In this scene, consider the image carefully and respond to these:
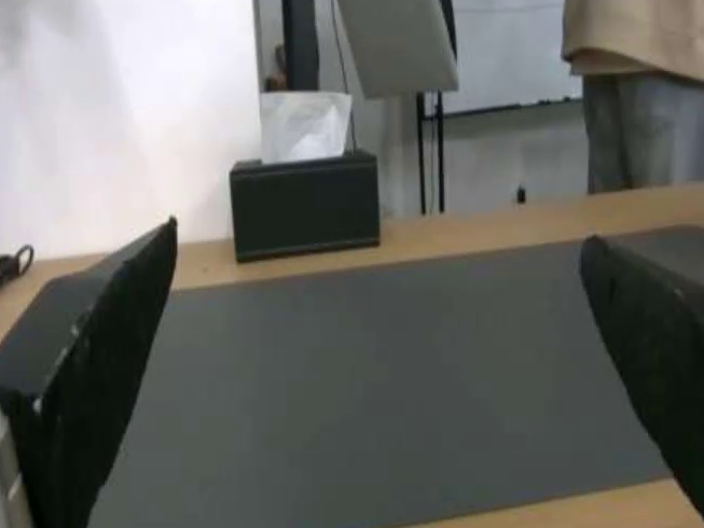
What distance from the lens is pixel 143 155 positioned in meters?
0.821

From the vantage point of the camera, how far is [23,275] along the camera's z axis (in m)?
0.748

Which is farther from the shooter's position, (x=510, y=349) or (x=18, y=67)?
(x=18, y=67)

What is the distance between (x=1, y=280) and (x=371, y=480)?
63.3cm

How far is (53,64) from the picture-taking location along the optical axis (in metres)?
0.783

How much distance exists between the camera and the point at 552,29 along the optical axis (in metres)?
2.861

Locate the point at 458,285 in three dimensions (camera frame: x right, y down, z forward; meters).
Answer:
(0.119, 0.018, 0.588)

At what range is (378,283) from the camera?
0.602 m

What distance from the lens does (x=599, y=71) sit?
1198 millimetres

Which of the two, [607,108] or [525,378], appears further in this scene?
[607,108]

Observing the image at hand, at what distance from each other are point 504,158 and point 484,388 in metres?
2.850

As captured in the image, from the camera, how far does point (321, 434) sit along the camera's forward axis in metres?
0.351

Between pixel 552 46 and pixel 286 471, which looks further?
pixel 552 46

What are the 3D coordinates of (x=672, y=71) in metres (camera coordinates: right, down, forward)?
(0.654, -0.295, 1.072)

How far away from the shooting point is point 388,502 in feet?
0.955

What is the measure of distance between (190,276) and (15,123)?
379 mm

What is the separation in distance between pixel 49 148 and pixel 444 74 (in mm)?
1366
